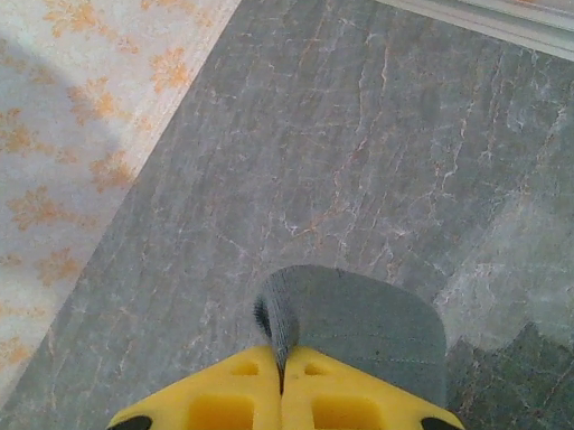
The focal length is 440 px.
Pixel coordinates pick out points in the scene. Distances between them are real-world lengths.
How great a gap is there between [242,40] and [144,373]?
388 millimetres

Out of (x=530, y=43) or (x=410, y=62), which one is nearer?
(x=530, y=43)

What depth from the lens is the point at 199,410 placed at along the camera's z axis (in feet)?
0.236

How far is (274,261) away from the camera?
410 mm

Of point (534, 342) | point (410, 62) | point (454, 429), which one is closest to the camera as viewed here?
point (454, 429)

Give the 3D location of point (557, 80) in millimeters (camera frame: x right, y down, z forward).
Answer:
(193, -96, 306)

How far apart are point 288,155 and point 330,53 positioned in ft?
0.358

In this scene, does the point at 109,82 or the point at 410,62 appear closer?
the point at 410,62

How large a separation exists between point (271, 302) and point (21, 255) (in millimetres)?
524

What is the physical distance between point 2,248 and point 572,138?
0.563m

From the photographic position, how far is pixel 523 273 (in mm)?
293

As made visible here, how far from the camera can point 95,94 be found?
0.471 meters

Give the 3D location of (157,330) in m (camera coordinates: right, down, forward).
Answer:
(-0.141, 0.125, 0.476)

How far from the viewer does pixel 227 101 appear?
1.619ft

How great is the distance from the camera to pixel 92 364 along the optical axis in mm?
525

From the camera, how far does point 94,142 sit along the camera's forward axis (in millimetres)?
499

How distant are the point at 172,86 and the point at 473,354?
1.405 feet

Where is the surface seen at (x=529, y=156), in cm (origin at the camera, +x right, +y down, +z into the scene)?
(17.1, -4.2, 30.6)

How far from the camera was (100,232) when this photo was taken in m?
0.566

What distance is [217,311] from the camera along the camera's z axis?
1.425 ft

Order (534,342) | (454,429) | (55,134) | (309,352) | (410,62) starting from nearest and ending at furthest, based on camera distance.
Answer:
(454,429), (309,352), (534,342), (410,62), (55,134)

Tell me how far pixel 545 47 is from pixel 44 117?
46.3cm

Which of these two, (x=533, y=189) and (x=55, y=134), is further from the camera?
(x=55, y=134)
